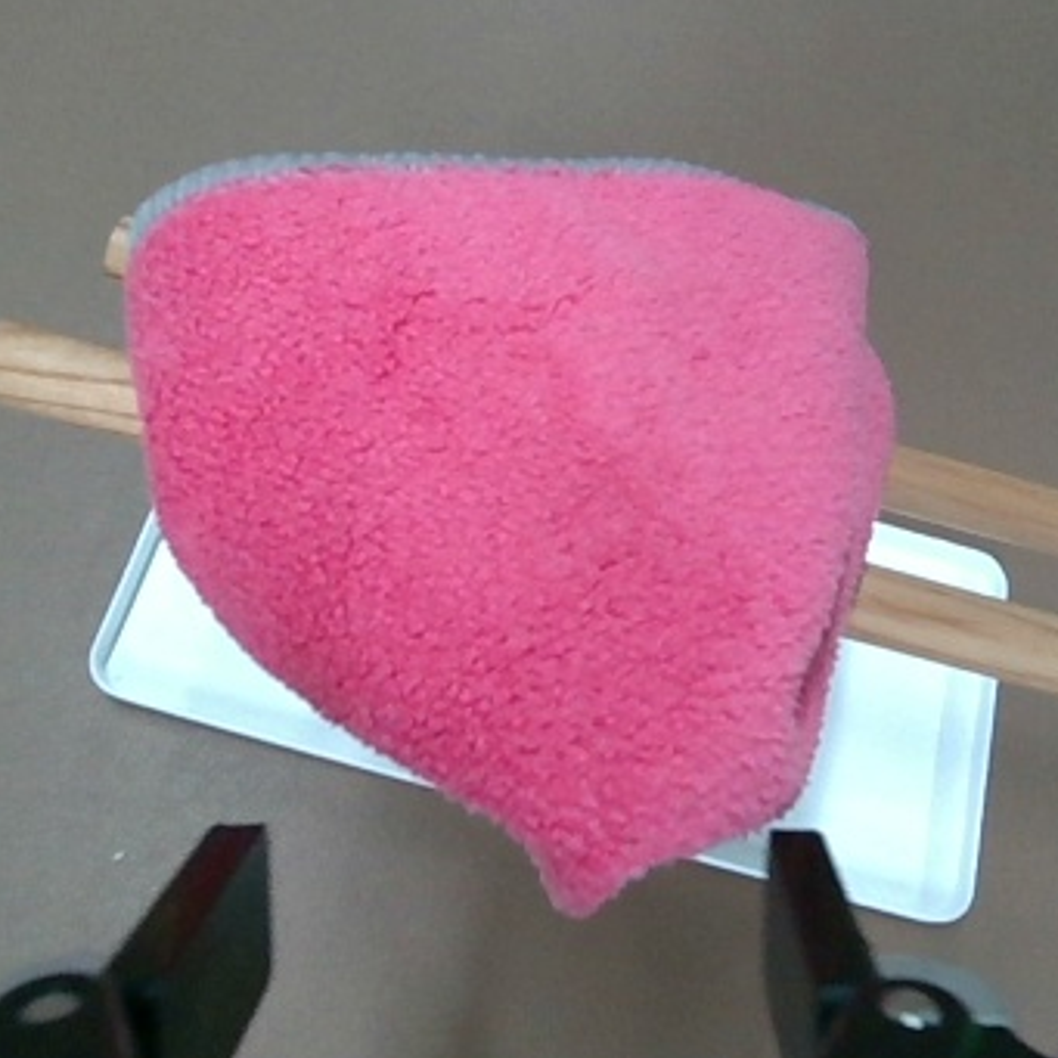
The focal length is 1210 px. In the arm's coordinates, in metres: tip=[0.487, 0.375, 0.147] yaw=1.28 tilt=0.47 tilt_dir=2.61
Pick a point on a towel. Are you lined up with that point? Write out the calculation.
Towel: pixel (516, 442)
Spot straight below the gripper: (517, 877)
Error right in the image ≈ -0.001 m
Error up in the image ≈ 0.054 m
Image right, in the arm's axes = (cos(yaw), sin(yaw)) = (cos(1.28), sin(1.28)) = (0.287, 0.958)
Image up, in the arm's axes = (-sin(yaw), cos(yaw)) = (-0.958, 0.287)
Move = error right · image right + error up · image up = -0.001 · (0.287, 0.958) + 0.054 · (-0.958, 0.287) = (-0.052, 0.015) m
Goal = tip + move = (0.487, 0.375) + (-0.052, 0.015) = (0.435, 0.390) m
Length of the move = √((-0.052)² + 0.015²) = 0.054 m
Lined up (within 0.02 m)? 0.054 ≥ 0.02, so no
